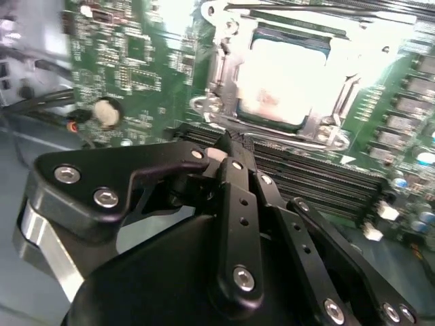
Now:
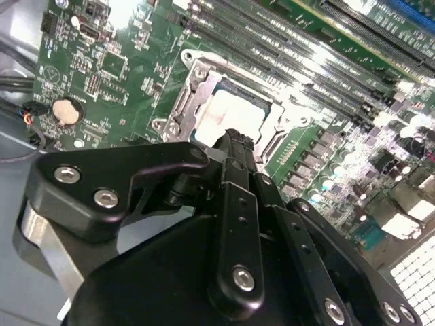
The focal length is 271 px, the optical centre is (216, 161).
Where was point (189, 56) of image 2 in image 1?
[213, 10]
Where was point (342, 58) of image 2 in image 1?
out of view
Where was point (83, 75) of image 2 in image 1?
[113, 70]
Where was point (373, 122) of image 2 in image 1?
out of view
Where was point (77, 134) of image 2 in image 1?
[124, 134]
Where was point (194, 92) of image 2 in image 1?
[228, 52]
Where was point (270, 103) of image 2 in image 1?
[330, 39]
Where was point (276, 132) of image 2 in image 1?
[347, 77]
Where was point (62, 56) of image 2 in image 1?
[89, 55]
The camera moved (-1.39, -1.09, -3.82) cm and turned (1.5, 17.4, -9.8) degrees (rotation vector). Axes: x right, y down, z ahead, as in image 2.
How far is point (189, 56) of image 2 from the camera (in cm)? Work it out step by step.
In image 1: (213, 10)
Lens distortion: small
Without the rotation = (213, 10) rotated by (-1.5, -17.4, 9.8) degrees = (155, 9)
Shift in y = 9 - 56 = -47 px
Pixels from centre = 9 - 161 = -152 px
Depth = (focal length * move down - pixels from centre * move ahead) / shift = (271 * (-1.09) - (-152) * (-3.82)) / (-47) = (-295.39 - 580.64) / (-47) = -876.03 / (-47) = 18.6 cm
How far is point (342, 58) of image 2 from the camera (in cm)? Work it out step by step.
In image 1: out of view, so can't triangulate
Estimated depth ≈ 17.5 cm
